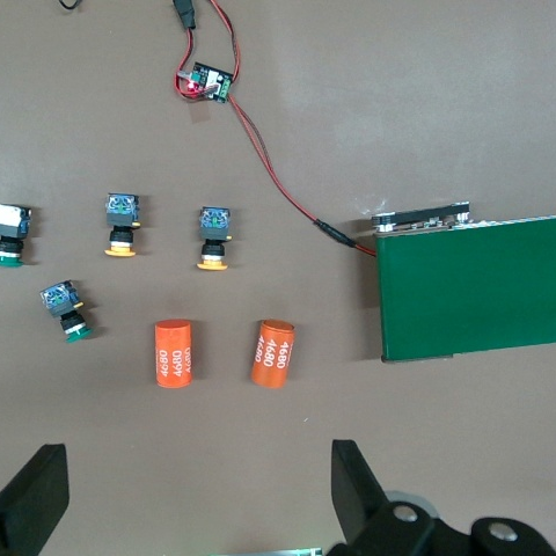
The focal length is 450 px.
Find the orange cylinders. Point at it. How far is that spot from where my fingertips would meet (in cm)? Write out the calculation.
Where the fingertips would meet: pixel (202, 452), depth: about 16.4 cm
Orange cylinders: pixel (173, 353), depth: about 57.1 cm
Ahead = object depth - fingertip depth = 57.1 - 16.4 = 40.7 cm
Right of the fingertips: about -6.3 cm
Down from the fingertips: about 2.8 cm
Distance = sqrt(ahead^2 + right^2 + down^2) = sqrt(40.7^2 + (-6.3)^2 + 2.8^2) = 41.3 cm
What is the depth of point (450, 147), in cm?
55.3
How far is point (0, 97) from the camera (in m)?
0.561
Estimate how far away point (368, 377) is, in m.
0.613
